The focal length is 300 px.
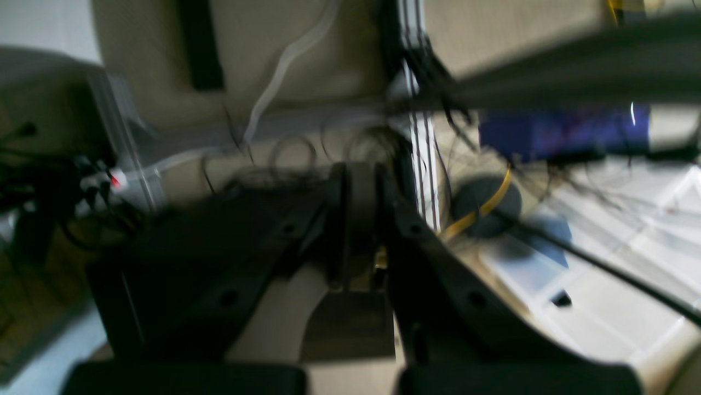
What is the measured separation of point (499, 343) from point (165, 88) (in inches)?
32.37

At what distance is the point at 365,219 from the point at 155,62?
78.5 cm

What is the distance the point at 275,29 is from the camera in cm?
63.6

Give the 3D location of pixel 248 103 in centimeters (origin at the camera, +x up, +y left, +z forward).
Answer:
(22.2, 24.7, 68.0)

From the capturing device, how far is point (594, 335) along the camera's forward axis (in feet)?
2.763

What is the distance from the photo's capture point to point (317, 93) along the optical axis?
0.671m

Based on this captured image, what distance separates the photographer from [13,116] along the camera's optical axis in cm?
65.0

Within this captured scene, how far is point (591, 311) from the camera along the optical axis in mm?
826

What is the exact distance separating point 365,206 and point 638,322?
3.692 feet

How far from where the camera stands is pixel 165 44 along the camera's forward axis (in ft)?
2.121

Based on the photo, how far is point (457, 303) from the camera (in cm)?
6.1

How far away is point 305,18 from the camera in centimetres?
62.8

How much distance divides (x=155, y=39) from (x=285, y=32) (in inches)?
11.28

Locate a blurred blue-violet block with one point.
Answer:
(558, 132)

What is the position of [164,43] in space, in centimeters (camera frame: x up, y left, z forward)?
(34.5, 42.0, 64.6)
